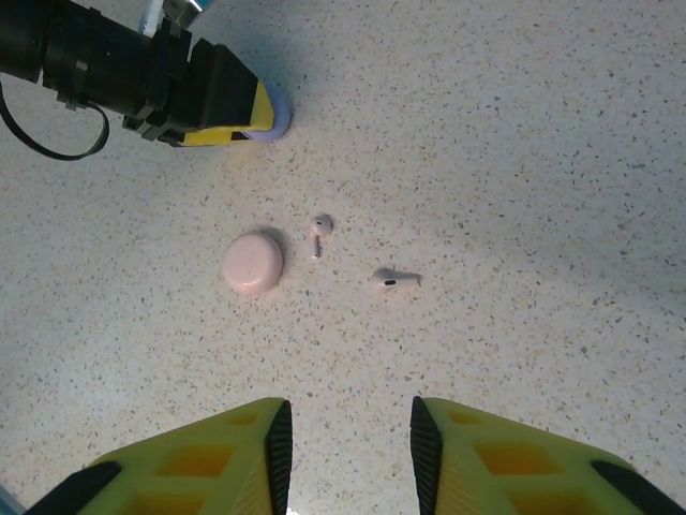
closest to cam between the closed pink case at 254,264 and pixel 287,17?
the closed pink case at 254,264

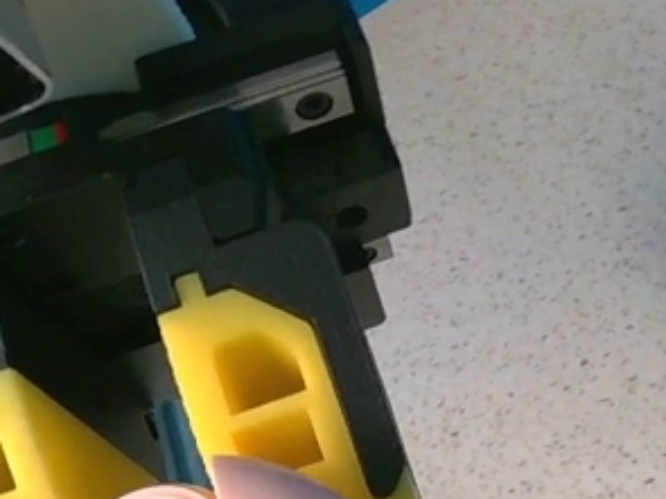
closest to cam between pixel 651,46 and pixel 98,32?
pixel 98,32

